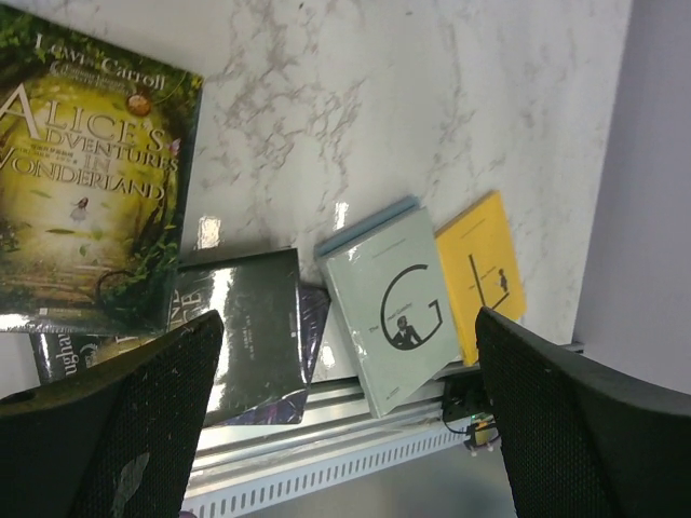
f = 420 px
Hey, are your fingertips off to the left of the green-gold book at pixel (99, 118)?
Answer: no
If you use the green-gold book at pixel (99, 118) as a reference, is the pale blue book at pixel (384, 277) on the left or the right in the photo?
Answer: right
Where is the pale blue book at pixel (384, 277) vertically in the frame compared to the green-gold book at pixel (99, 118), up or down?
Answer: down
Suppose the pale blue book at pixel (384, 277) doesn't move. Would the green-gold book at pixel (99, 118) have to travel farther from the camera or closer to the camera to reach it?
Answer: farther
